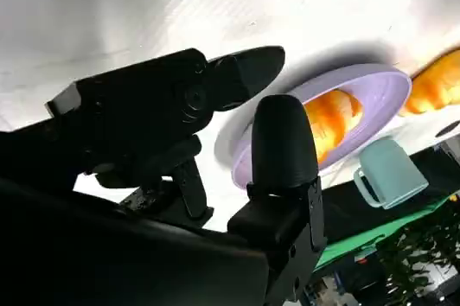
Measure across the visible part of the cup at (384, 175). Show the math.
True span ≈ 9.4 cm
Edge pixels: (361, 193), (409, 157)
Span in pixels = √((409 - 361)² + (193 - 157)²) = 60 px
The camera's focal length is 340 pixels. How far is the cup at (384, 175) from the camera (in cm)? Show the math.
Depth = focal length × true span / span in pixels = 340 × 9.4 / 60 = 53.3 cm
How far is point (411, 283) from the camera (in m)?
3.862
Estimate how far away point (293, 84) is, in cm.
27.7
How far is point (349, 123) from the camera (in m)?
0.301
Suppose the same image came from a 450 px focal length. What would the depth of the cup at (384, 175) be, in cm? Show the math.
Depth = focal length × true span / span in pixels = 450 × 9.4 / 60 = 70.5 cm
